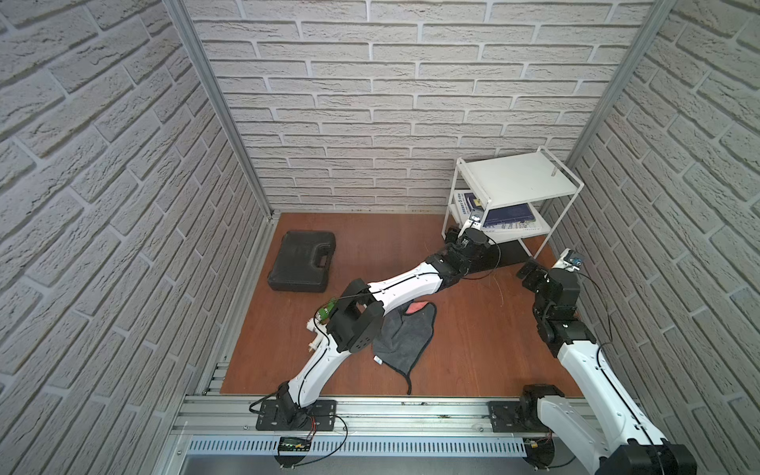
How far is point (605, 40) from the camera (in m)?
0.77
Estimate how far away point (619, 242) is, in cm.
83.9
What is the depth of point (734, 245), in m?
0.56
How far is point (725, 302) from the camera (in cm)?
57.3
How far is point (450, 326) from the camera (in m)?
0.92
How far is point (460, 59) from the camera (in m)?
0.81
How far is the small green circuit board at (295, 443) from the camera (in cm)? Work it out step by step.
Actual size: about 8.8 cm
Edge pixels: (278, 443), (312, 443)
Size in pixels = 312 - 278 = 34 px
Focal length: about 290 px
Depth = focal length * actual size / size in pixels = 290 * 8.8 / 34 = 75.1 cm
